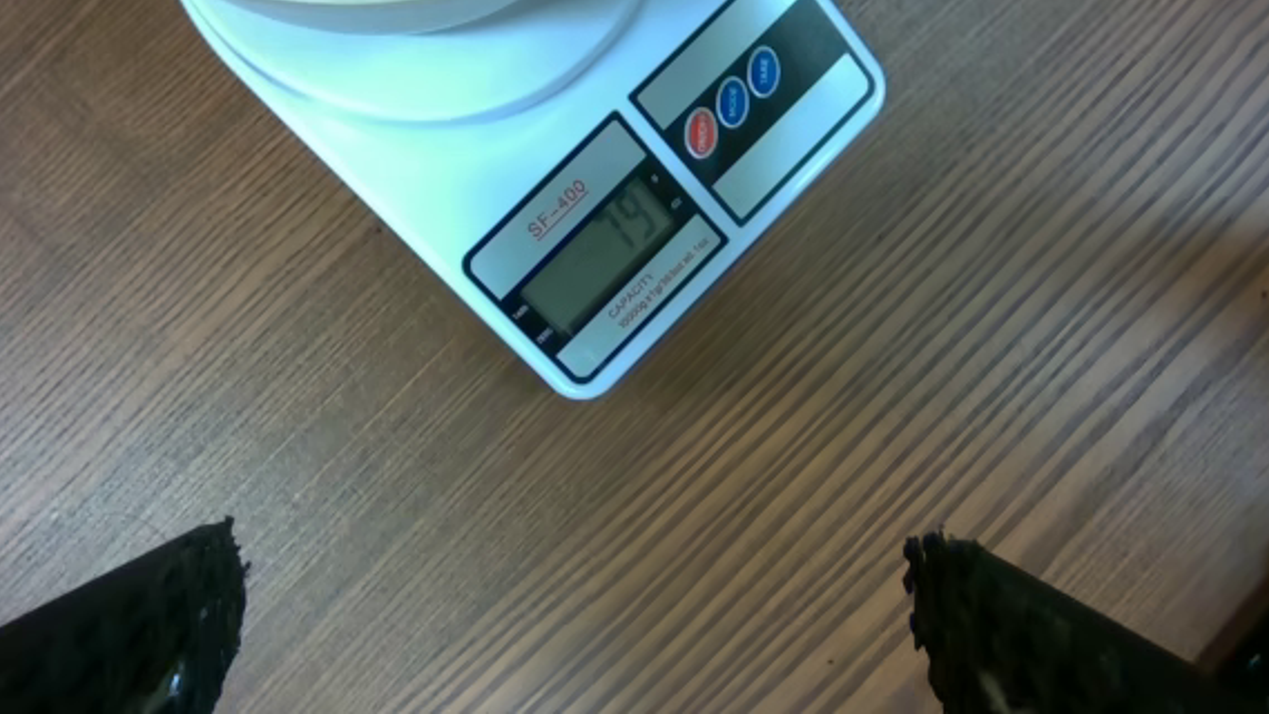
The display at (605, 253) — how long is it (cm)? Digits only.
5.0

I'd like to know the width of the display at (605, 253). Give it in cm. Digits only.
2.0

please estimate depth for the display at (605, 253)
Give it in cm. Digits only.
22.7

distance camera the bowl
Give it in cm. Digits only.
14.0

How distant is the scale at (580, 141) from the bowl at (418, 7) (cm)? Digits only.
8.6

